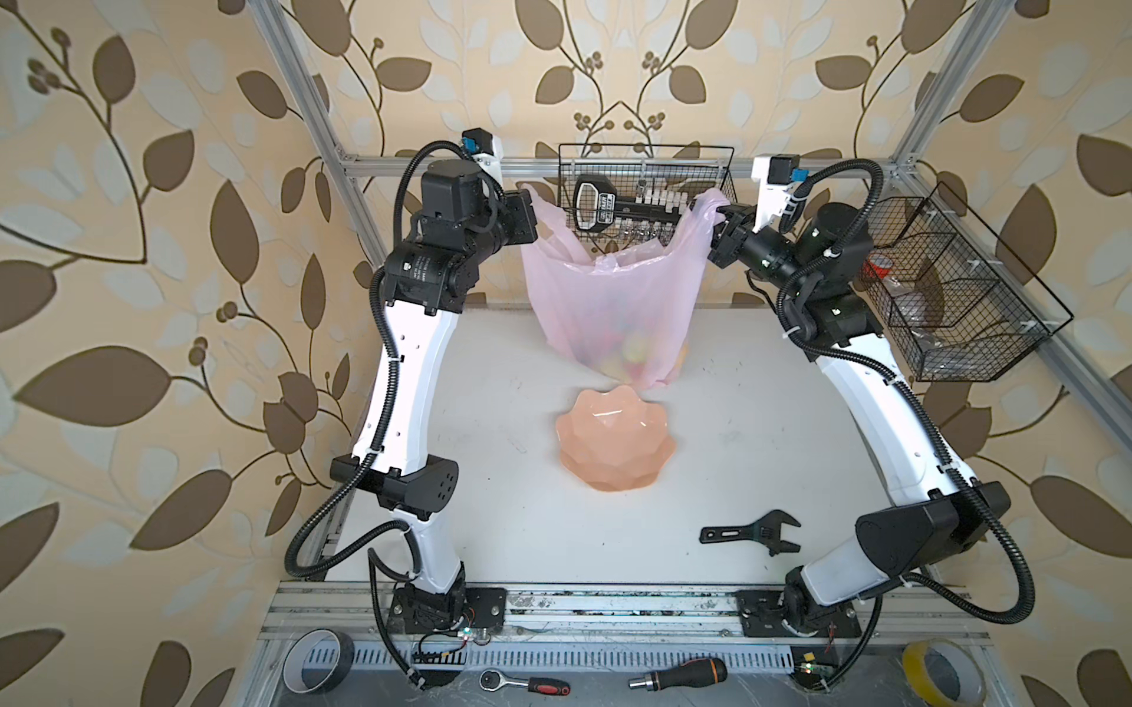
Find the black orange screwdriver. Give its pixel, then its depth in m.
(695, 671), 0.690 m
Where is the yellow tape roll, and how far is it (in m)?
(939, 671), 0.704 m
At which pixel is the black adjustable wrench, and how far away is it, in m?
(767, 528), 0.837 m
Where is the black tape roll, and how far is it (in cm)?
(314, 661), 71.5 cm
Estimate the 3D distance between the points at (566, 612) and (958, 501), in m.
0.614
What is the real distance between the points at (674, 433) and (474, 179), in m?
0.710
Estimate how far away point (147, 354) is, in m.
0.549
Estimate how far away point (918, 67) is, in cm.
79.6
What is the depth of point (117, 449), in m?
0.511
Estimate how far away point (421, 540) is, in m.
0.566
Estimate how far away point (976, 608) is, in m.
0.424
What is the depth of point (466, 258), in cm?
46.6
